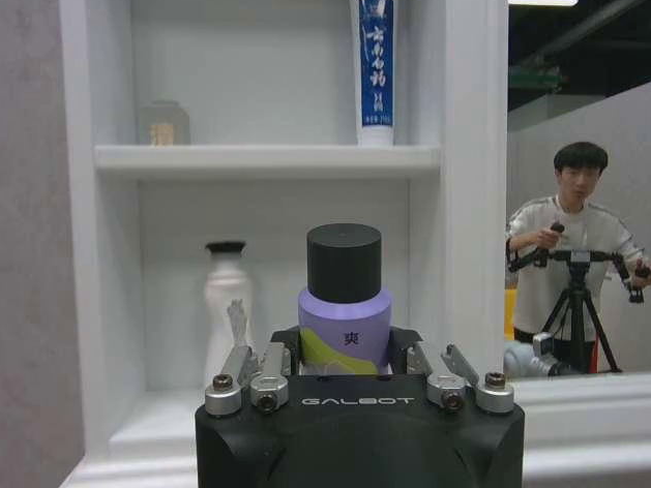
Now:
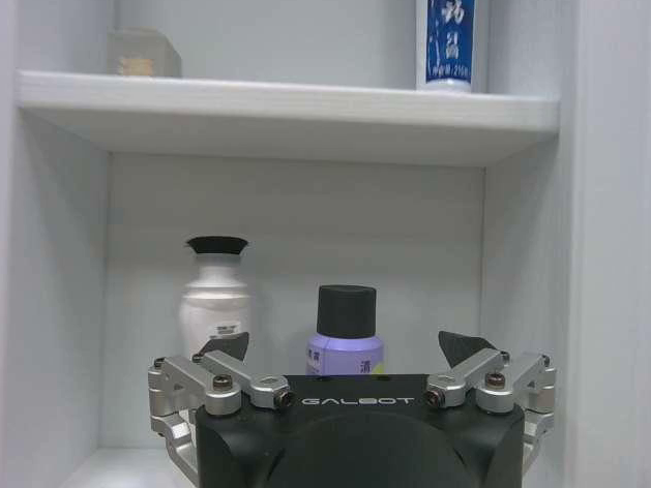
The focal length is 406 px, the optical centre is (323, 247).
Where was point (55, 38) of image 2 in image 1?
[108, 116]
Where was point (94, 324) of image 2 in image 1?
[141, 304]
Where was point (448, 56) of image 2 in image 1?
[376, 109]
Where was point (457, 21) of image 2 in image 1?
[381, 84]
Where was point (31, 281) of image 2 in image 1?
[110, 280]
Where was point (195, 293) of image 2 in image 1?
[213, 280]
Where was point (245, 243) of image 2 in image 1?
[244, 244]
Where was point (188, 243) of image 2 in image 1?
[206, 247]
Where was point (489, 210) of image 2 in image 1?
[412, 209]
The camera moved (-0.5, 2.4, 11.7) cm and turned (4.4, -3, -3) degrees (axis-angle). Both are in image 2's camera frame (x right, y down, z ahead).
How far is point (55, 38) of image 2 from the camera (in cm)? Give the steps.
Same point in image 1: (108, 116)
Lens distortion: small
With the camera's turn undone = (108, 116) rotated by (-4.4, 3, 3) degrees = (145, 143)
Parallax in y = 143 - 38 = 105 px
Pixels from centre = 143 - 247 = -104 px
Depth = (focal length · move down - pixels from centre · move ahead) / parallax = (406 · 2.4 - (-104) · 11.7) / 105 = (974.4 - (-1216.8)) / 105 = 2191.2 / 105 = 20.9 cm
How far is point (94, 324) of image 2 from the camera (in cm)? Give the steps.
Same point in image 1: (141, 304)
Lens distortion: small
With the camera's turn undone = (141, 304) rotated by (-4.4, 3, 3) degrees = (160, 326)
Parallax in x = 160 - 94 = 66 px
Pixels from centre = 160 - 323 = -163 px
Depth = (focal length · move right - pixels from centre · move ahead) / parallax = (406 · (-0.5) - (-163) · 11.7) / 66 = (-203 - (-1907.1)) / 66 = 1704.1 / 66 = 25.8 cm
